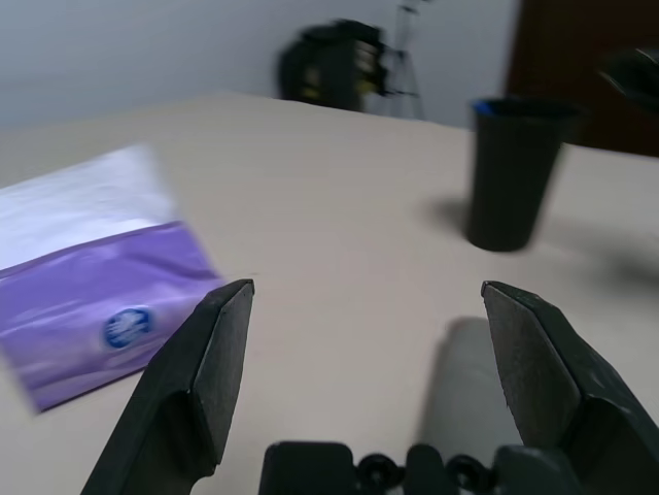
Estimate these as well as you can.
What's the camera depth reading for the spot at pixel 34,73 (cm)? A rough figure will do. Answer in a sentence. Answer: It's about 105cm away.
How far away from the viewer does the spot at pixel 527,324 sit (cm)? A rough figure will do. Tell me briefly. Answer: Depth: 9cm.
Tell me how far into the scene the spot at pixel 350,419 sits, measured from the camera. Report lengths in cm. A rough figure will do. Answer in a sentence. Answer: That's 21cm.
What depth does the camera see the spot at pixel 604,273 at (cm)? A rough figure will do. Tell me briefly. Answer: Approximately 31cm.
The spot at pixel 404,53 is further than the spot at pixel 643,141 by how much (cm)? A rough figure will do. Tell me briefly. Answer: 50cm more distance.
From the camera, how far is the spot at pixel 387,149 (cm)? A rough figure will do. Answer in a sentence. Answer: The spot at pixel 387,149 sits about 60cm away.
